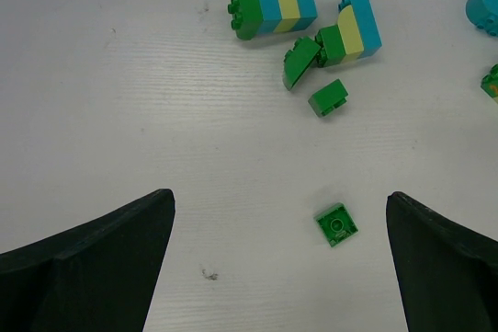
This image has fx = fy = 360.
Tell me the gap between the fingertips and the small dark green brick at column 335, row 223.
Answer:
22.6 centimeters
